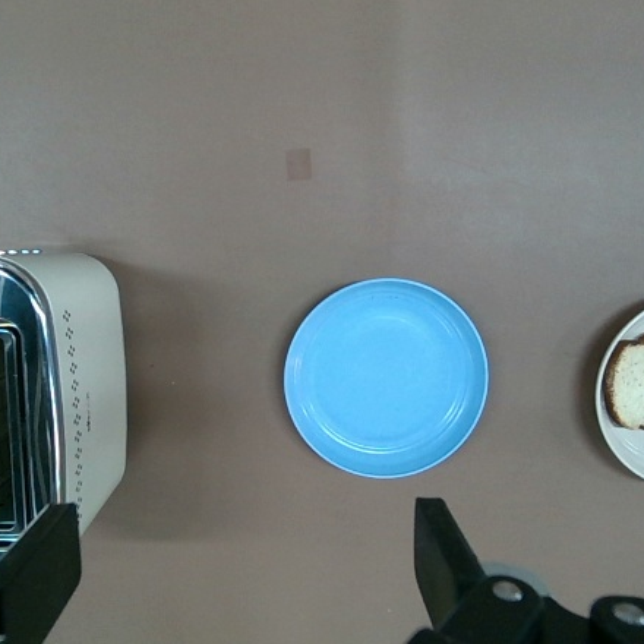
After a horizontal flip of this photo, the gripper would be on which side of the toaster at pixel (78, 365): left or right?
[A] right [B] left
[B] left

To bring the toaster at pixel (78, 365) and the gripper together by moving only the gripper, which way should it go in the camera view: left or right?
[A] right [B] left
[B] left

